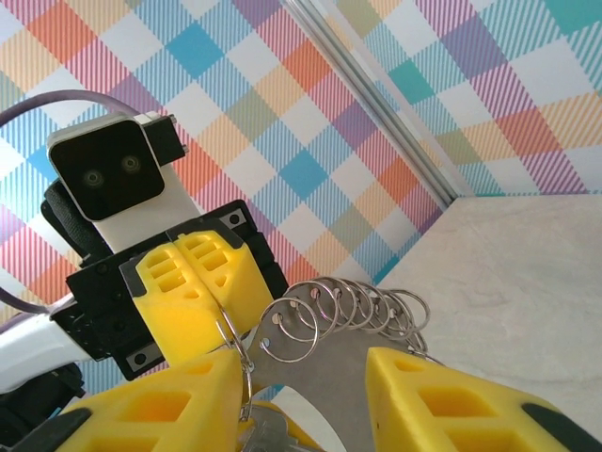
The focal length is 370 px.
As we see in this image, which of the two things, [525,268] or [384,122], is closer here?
[525,268]

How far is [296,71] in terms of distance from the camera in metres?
0.836

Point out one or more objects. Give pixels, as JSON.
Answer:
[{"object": "keyring", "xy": [376, 315]}, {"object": "small key", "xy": [271, 441]}]

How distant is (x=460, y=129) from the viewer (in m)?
0.752

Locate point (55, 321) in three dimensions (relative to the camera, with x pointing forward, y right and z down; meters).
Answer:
(0.310, -0.205, 0.080)

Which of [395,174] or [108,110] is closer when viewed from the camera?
[108,110]

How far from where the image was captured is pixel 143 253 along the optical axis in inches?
6.86

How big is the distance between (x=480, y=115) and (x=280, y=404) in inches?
27.05

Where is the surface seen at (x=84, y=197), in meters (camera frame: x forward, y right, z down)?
(0.171, -0.099, -0.014)

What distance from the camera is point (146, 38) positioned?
74.8 cm

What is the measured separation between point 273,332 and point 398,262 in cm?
85.0

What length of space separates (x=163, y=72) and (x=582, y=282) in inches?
32.02

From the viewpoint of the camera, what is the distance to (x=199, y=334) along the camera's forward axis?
0.132m

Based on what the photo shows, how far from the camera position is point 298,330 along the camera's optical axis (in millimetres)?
131

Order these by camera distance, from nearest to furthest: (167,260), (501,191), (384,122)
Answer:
(167,260), (501,191), (384,122)

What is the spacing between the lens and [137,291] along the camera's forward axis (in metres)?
0.145

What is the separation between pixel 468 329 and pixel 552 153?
335 millimetres

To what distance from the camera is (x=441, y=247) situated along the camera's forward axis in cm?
78.0
